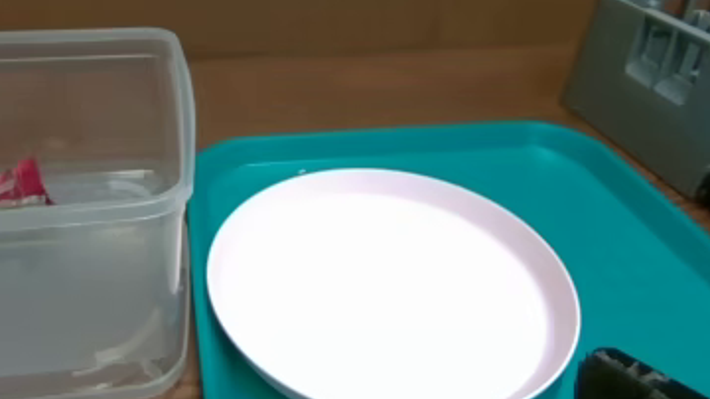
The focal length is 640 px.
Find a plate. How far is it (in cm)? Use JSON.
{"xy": [395, 303], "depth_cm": 33.4}
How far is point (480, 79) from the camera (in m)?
0.600
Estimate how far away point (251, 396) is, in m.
0.287
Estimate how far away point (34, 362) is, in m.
0.276
